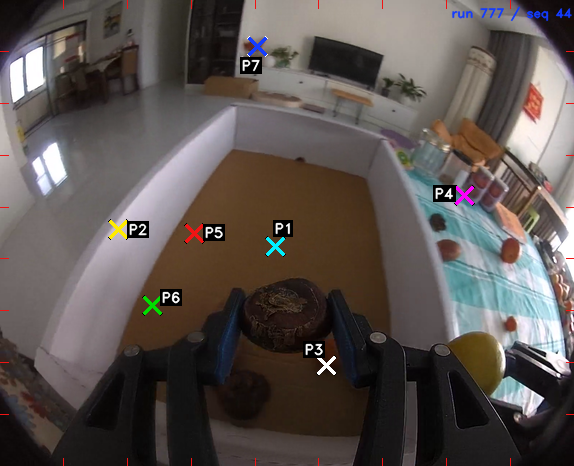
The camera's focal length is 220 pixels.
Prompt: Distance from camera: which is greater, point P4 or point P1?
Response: Point P4.

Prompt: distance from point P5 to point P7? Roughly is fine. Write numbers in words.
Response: Two hundred ninety-six centimetres.

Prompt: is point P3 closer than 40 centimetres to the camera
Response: Yes.

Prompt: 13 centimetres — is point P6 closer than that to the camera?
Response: No.

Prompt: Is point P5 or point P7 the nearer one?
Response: Point P5.

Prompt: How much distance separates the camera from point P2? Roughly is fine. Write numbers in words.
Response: Fifteen centimetres.

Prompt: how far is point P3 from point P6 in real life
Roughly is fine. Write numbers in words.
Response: Nineteen centimetres.

